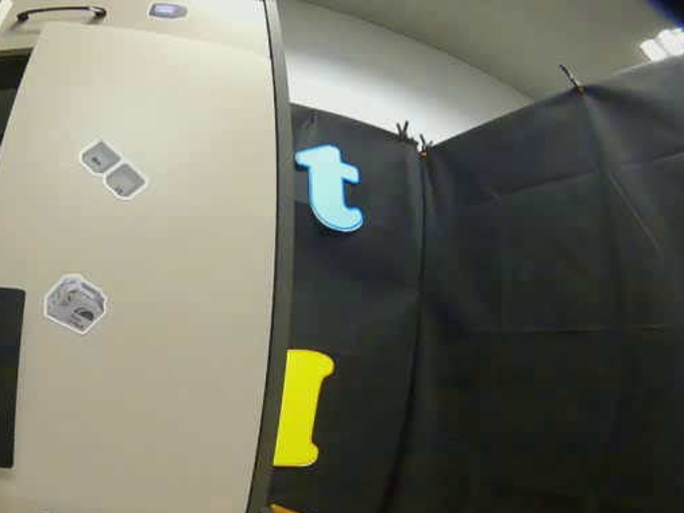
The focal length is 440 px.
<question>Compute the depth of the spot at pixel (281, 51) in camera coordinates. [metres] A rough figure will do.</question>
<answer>About 0.5 metres</answer>
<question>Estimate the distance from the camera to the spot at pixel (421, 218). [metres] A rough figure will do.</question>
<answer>About 1.4 metres</answer>
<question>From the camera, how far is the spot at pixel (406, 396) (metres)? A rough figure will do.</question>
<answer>About 1.2 metres</answer>
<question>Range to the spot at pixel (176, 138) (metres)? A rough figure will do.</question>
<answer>About 0.4 metres</answer>
